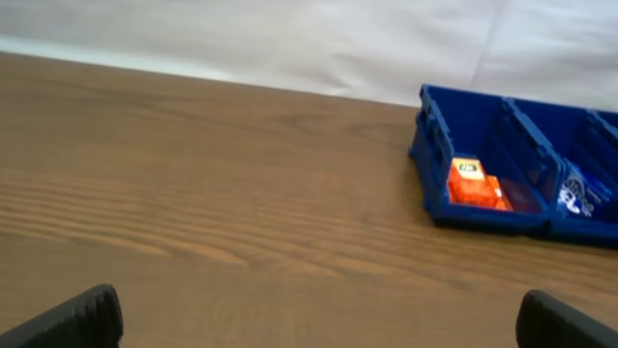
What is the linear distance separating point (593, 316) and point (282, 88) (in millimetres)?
454

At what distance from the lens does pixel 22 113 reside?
1.543ft

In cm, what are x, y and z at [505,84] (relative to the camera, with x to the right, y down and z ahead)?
(27.7, -12.6, 57.1)

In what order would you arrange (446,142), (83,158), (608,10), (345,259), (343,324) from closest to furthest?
1. (343,324)
2. (345,259)
3. (446,142)
4. (83,158)
5. (608,10)

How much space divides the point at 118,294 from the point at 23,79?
0.41m

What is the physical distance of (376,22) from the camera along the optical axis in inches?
21.15

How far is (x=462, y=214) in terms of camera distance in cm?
36.6

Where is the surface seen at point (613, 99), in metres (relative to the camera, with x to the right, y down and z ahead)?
(0.434, -0.106, 0.576)

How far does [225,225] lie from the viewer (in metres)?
0.36

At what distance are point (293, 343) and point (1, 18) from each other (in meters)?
0.63

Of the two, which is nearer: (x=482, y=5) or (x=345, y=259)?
(x=345, y=259)

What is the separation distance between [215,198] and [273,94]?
25.6 cm

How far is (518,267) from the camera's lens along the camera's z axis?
35.5cm

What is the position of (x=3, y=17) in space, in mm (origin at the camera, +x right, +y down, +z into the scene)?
(-440, -225, 582)

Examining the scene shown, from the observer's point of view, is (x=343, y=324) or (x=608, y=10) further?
(x=608, y=10)

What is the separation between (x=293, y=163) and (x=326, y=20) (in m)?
0.22

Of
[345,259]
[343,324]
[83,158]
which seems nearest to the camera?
[343,324]

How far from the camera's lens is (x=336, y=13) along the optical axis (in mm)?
537

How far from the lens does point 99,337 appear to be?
0.09 metres

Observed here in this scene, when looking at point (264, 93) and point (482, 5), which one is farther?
point (264, 93)

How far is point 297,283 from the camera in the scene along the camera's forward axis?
314 mm

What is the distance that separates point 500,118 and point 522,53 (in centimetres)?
15.9

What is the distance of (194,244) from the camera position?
0.34 metres
